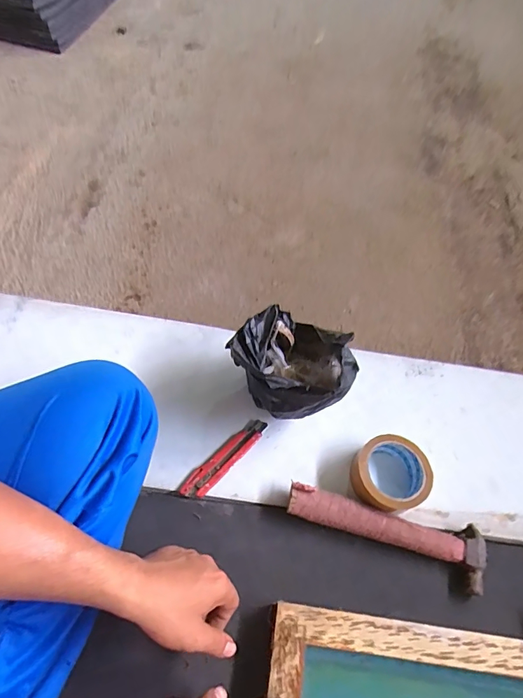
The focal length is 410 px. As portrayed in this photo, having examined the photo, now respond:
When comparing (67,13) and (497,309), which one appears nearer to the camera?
(497,309)

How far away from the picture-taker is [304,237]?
81.5cm

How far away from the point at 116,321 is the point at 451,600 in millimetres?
615

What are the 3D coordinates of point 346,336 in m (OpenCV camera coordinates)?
(0.108, -0.016, 0.523)

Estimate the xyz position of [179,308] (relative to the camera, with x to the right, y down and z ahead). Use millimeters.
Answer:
(-150, -73, 747)

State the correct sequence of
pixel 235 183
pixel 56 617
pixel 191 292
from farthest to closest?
pixel 235 183 → pixel 191 292 → pixel 56 617

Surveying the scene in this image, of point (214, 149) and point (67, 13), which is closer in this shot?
point (214, 149)

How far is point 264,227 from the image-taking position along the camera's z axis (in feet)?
2.687

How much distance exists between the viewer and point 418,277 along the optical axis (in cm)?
78.3

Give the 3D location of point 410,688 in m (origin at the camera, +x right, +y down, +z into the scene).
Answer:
(0.169, 0.386, 0.468)

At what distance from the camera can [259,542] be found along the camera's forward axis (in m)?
0.530

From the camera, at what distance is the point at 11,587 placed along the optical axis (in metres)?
0.334

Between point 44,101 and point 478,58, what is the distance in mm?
1204

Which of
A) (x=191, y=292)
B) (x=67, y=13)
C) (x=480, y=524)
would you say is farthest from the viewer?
(x=67, y=13)

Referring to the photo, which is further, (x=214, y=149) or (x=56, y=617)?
(x=214, y=149)

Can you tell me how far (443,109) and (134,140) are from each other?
779 millimetres

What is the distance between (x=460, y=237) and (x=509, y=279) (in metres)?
0.127

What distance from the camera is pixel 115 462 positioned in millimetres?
421

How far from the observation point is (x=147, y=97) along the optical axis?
3.371 feet

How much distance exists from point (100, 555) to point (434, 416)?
50.8cm

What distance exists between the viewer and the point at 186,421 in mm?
611

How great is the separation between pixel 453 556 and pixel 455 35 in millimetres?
1442

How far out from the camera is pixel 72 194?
861mm
